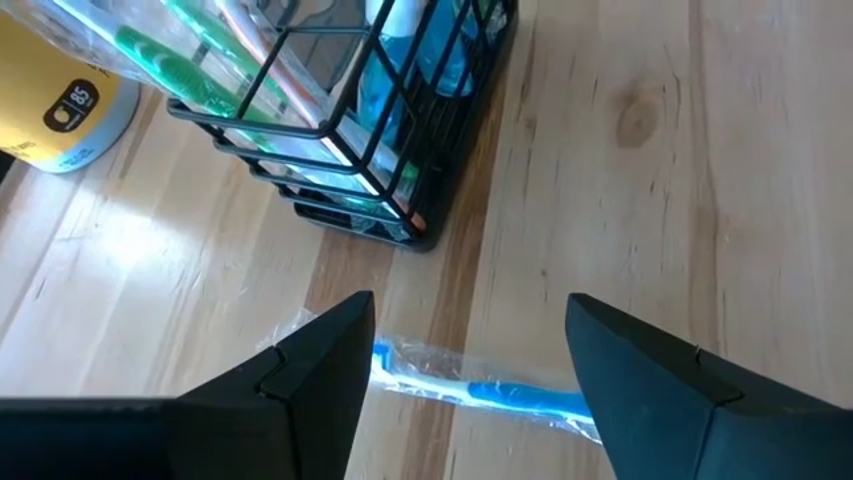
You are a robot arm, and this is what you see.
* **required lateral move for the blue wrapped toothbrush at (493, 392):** right
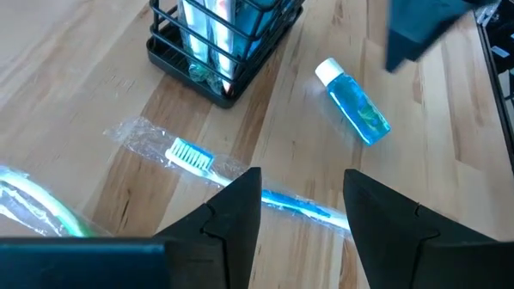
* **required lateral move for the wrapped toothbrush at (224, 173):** left
